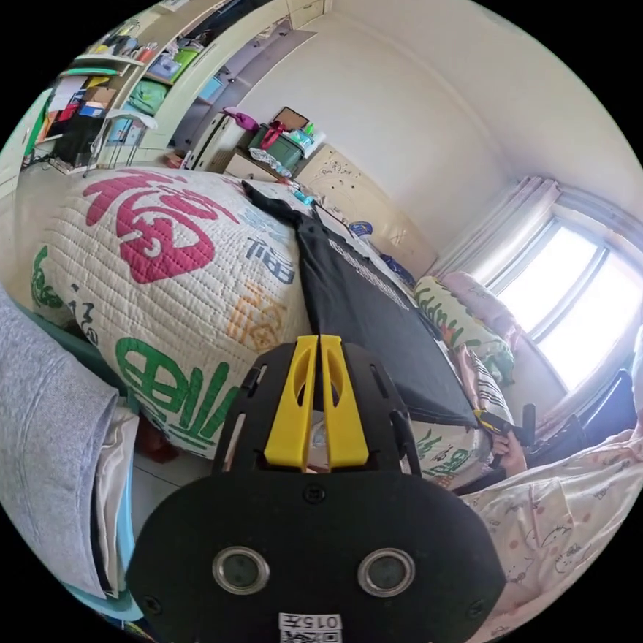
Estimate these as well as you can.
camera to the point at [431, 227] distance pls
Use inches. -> about 128 in
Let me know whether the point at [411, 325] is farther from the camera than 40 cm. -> yes
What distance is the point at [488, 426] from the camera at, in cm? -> about 72 cm
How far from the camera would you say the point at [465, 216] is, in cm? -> about 307 cm
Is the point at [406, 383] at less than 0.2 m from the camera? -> no
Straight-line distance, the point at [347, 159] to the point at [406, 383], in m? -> about 3.49 m
